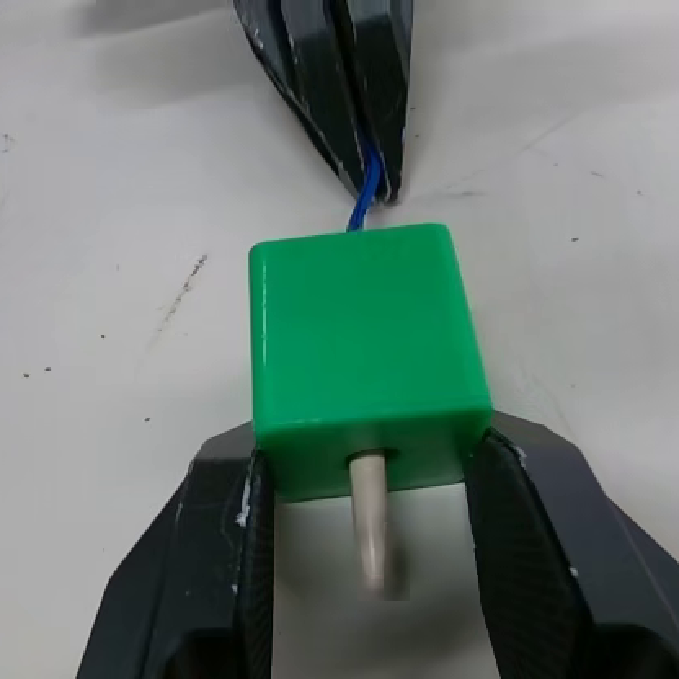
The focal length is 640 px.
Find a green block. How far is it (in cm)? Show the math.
Position in the image: (366, 350)
Endpoints: (252, 374), (478, 349)
Size in pixels = sqrt((478 - 252)^2 + (374 - 349)^2) = 227 px
Physical size: about 2.9 cm
Depth = focal length * physical size / size in pixels = 640 * 2.9 / 227 = 8.2 cm
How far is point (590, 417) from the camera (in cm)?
10.1
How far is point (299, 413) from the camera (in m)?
0.079
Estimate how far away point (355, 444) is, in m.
0.084
